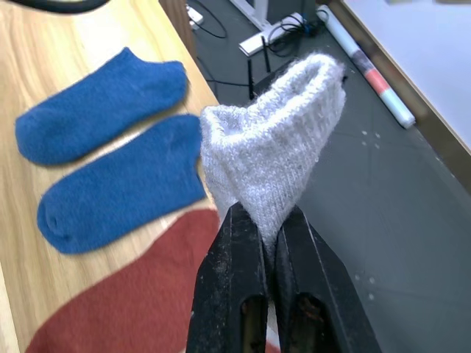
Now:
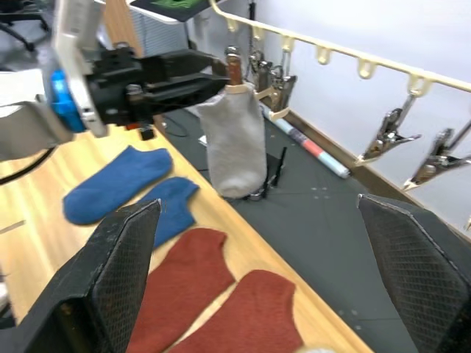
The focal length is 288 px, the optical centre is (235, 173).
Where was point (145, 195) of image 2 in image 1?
[137, 137]
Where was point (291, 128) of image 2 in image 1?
[356, 49]
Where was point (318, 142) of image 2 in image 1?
[386, 74]
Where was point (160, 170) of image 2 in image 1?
[167, 98]
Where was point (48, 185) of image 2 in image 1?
[3, 92]
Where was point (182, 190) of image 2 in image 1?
[194, 139]
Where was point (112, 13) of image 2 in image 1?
out of view
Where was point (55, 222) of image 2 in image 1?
[7, 154]
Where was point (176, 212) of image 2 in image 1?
[178, 175]
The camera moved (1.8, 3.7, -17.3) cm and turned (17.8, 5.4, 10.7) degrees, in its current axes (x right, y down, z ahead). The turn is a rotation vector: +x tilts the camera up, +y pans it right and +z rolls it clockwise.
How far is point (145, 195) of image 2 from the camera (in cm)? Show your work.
Match in image 1: (137, 137)
Lens distortion: small
Corrected for the turn = (137, 137) rotated by (-17.8, -5.4, -10.7) degrees = (107, 250)
Parallax in y = 250 - 195 = 55 px
Pixels from centre = 250 - 173 = 77 px
Depth = (focal length × move down - pixels from centre × move ahead) / parallax = (288 × 3.7 - 77 × (-17.3)) / 55 = (1065.6 - (-1332.1)) / 55 = 2397.7 / 55 = 43.6 cm
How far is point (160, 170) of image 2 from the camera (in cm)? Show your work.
Match in image 1: (167, 98)
Lens distortion: small
Corrected for the turn = (167, 98) rotated by (-17.8, -5.4, -10.7) degrees = (135, 204)
Parallax in y = 204 - 170 = 34 px
Pixels from centre = 204 - 173 = 31 px
Depth = (focal length × move down - pixels from centre × move ahead) / parallax = (288 × 3.7 - 31 × (-17.3)) / 34 = (1065.6 - (-536.3)) / 34 = 1601.9 / 34 = 47.1 cm
